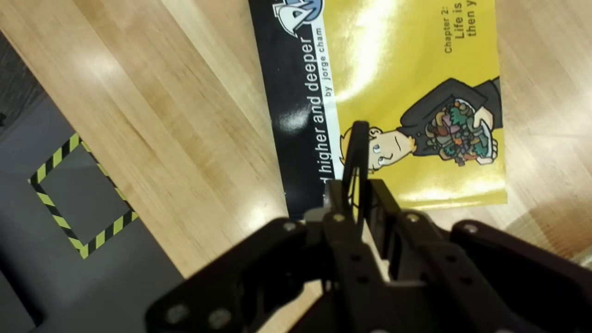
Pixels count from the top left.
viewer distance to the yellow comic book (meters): 0.278
